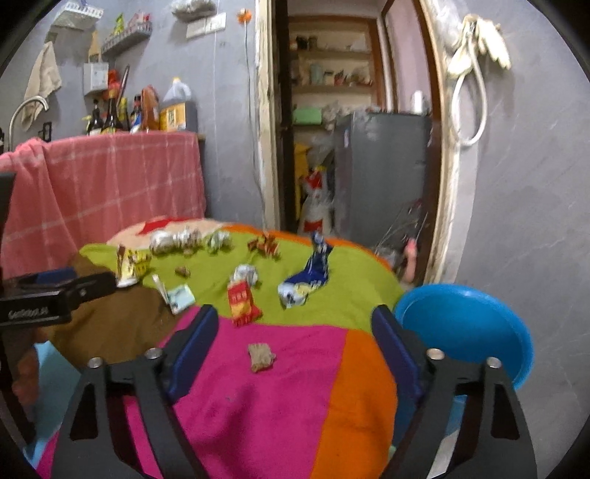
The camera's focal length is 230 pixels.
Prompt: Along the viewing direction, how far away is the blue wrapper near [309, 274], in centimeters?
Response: 31.1

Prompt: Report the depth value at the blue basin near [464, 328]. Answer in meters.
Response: 0.339

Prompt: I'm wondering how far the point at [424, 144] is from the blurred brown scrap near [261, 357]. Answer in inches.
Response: 49.5

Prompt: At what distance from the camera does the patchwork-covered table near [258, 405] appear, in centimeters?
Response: 13.5

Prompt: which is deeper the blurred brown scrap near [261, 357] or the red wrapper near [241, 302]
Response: red wrapper

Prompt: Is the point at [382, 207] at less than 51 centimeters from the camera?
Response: nope

